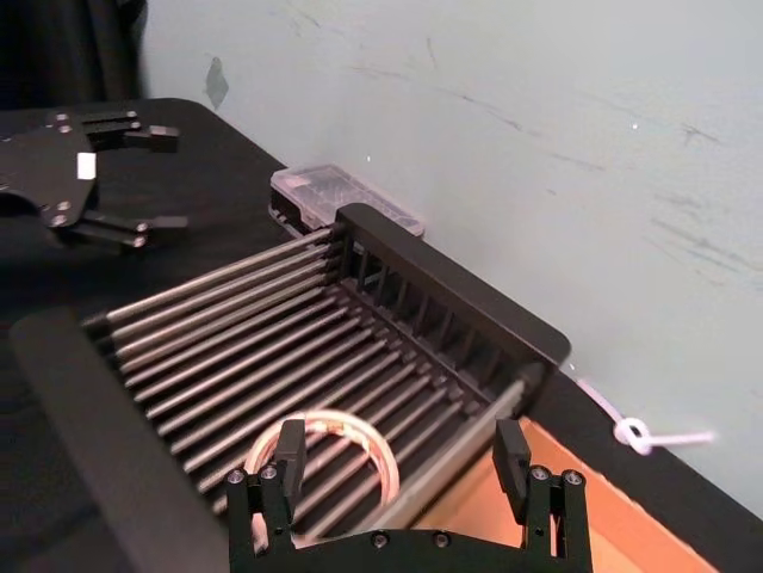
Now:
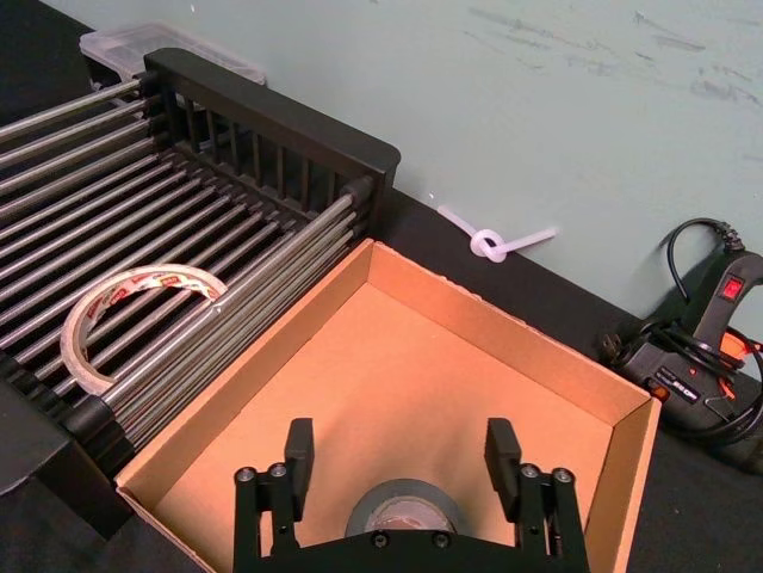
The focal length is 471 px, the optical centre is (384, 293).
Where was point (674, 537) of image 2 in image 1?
out of view
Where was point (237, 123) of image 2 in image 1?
[410, 281]
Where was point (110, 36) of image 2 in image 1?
[296, 174]
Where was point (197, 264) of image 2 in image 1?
[356, 411]
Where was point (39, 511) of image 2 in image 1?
out of view
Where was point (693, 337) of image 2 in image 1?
out of view
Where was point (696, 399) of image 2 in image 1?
out of view
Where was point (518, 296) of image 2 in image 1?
[666, 499]
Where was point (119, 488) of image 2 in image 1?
out of view
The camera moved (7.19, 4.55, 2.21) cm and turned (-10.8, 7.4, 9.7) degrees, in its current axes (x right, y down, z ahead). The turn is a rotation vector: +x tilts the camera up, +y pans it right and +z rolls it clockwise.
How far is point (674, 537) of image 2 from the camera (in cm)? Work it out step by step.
Match in image 1: out of view, so can't triangulate
Estimated depth ≈ 25.0 cm
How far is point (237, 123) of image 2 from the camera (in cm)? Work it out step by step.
Match in image 1: (410, 281)
Lens distortion: small
Corrected for the turn = (410, 281) rotated by (10.8, -7.4, -9.7) degrees = (339, 192)
Shift in x = 339 - 237 = 102 px
Pixels from centre = 339 - 384 = -45 px
Depth = (focal length × move right - pixels from centre × move ahead) / shift = (471 × 7.19 - (-45) × 2.21) / 102 = (3386.49 - (-99.45)) / 102 = 3485.94 / 102 = 34.2 cm
